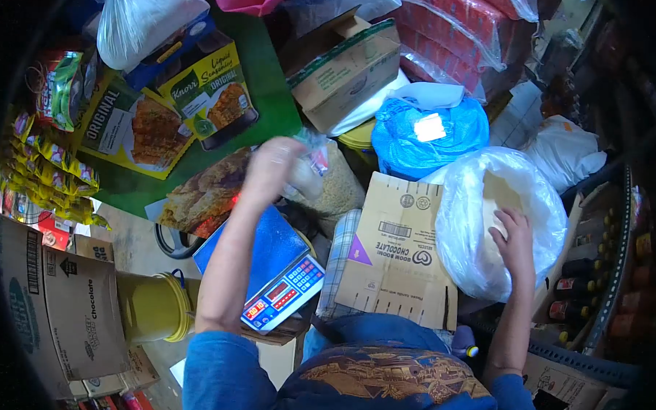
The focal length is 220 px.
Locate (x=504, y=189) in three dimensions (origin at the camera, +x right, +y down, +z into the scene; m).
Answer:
(0.453, -0.042, 0.445)

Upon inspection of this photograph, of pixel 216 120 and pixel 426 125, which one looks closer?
pixel 216 120

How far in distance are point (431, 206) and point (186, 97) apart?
55.4 centimetres

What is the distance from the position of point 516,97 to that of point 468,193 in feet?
4.961

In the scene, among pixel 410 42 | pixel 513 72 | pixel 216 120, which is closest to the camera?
pixel 216 120

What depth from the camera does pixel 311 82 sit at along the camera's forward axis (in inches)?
18.31

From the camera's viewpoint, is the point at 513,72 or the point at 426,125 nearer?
the point at 426,125

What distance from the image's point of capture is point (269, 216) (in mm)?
583

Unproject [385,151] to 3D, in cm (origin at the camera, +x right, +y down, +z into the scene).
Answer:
(14.6, -13.7, 55.0)

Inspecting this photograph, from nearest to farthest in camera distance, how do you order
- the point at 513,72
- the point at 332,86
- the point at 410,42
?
the point at 332,86 < the point at 410,42 < the point at 513,72

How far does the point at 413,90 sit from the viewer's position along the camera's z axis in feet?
1.830

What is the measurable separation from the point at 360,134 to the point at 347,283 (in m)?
0.492

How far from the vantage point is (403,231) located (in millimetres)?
490

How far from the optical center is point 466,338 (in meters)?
0.564

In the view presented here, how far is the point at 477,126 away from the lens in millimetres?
511

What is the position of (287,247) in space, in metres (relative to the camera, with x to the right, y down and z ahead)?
(-0.102, 0.107, 0.556)

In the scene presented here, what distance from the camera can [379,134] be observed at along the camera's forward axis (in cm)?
54.3

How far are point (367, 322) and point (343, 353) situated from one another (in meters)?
0.127

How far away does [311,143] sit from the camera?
0.637 metres

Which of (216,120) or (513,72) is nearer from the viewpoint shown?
(216,120)

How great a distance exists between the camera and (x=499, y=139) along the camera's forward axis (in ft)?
3.187

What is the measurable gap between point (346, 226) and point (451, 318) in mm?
326

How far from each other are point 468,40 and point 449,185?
0.396 m
